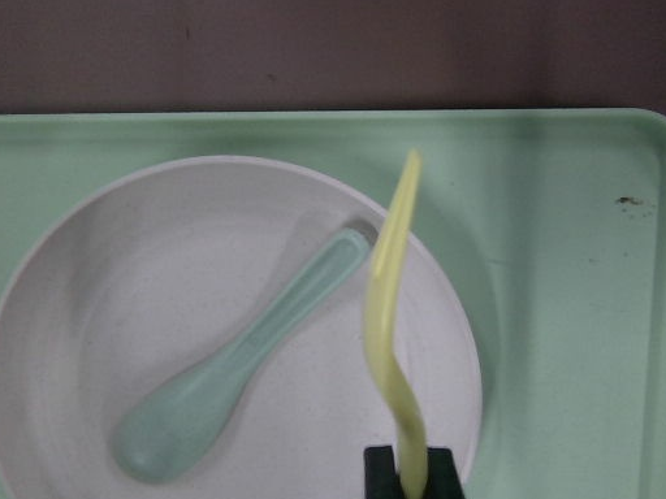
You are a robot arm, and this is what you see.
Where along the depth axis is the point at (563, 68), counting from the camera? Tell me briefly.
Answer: 25.2 cm, roughly.
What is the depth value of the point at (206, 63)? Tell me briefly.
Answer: Looks like 25.6 cm.
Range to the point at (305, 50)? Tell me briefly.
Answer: About 25.5 cm from the camera.
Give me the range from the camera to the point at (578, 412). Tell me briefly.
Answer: Roughly 26.5 cm.
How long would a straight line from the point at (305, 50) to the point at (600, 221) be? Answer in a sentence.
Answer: The distance is about 14.5 cm.
